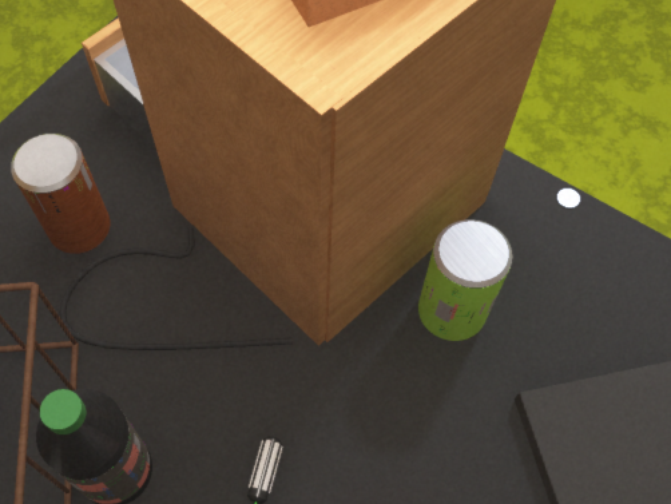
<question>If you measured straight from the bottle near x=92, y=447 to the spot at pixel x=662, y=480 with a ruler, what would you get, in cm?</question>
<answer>Roughly 47.8 cm</answer>
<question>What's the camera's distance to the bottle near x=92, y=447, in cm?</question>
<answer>Roughly 58.4 cm</answer>
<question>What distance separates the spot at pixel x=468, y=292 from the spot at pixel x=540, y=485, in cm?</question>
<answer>Roughly 18.9 cm</answer>
